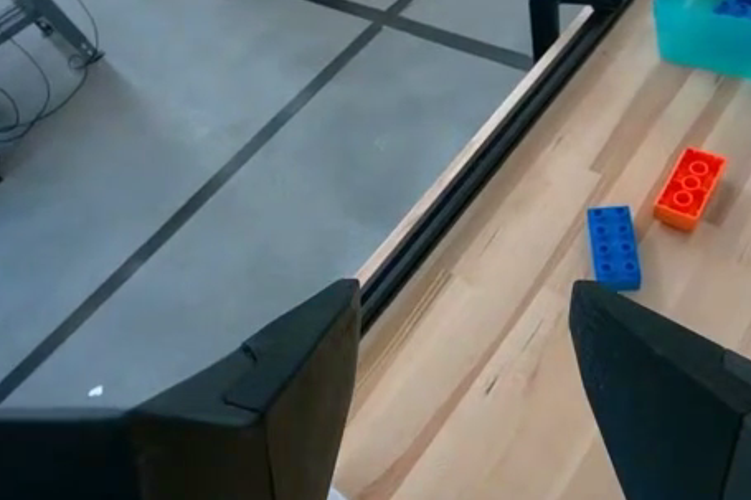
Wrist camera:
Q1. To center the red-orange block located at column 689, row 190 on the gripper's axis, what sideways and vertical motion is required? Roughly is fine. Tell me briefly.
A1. You'd move 187 millimetres right and 65 millimetres down.

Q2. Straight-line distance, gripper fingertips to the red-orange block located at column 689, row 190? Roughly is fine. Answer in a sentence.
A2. The distance separating the red-orange block located at column 689, row 190 from the fingertips is 349 millimetres.

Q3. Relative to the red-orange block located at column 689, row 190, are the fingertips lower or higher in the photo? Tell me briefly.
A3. In the photo, the fingertips appear lower than the red-orange block located at column 689, row 190.

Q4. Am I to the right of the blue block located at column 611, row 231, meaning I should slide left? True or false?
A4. False.

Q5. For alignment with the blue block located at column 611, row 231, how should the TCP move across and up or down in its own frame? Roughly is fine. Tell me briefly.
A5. You'd move 128 millimetres right and 93 millimetres down.

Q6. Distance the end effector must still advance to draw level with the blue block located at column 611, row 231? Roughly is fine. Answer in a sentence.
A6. The blue block located at column 611, row 231 lies ahead of the gripper tips, along the gripper axis, by 276 millimetres.

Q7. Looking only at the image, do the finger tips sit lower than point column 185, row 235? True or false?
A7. True.

